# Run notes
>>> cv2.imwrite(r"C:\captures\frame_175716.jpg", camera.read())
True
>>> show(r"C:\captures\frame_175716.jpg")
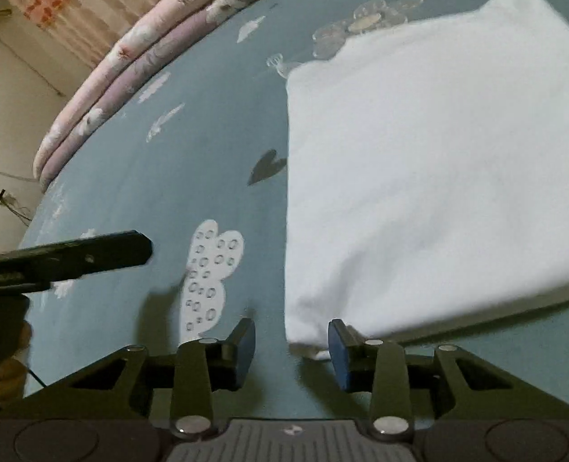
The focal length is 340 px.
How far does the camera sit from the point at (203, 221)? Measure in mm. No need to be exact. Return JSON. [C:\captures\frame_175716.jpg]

{"value_mm": 281}

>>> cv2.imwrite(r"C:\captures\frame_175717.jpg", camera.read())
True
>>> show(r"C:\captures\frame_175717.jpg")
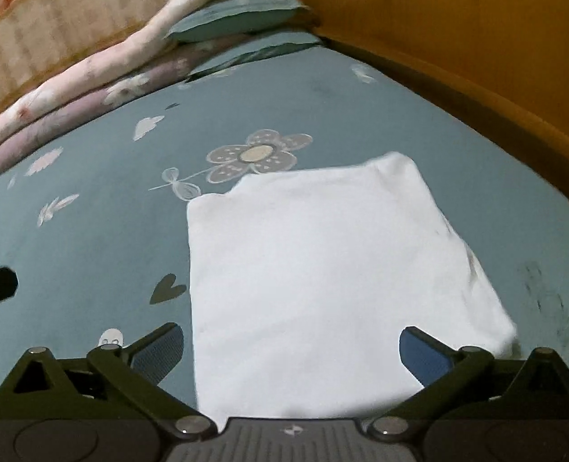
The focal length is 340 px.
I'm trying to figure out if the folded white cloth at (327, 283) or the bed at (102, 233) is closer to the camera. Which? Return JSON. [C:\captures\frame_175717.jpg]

{"value": "folded white cloth"}

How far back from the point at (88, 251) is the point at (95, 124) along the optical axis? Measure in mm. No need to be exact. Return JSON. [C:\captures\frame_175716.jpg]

{"value_mm": 963}

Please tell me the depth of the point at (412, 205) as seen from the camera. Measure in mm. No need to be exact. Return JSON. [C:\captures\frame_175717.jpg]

{"value_mm": 274}

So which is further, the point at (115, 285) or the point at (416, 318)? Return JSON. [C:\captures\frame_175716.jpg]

{"value": "point at (115, 285)"}

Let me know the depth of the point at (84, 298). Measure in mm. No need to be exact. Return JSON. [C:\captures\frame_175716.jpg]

{"value_mm": 364}

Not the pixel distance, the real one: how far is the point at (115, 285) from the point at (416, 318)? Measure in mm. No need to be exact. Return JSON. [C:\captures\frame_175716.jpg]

{"value_mm": 315}

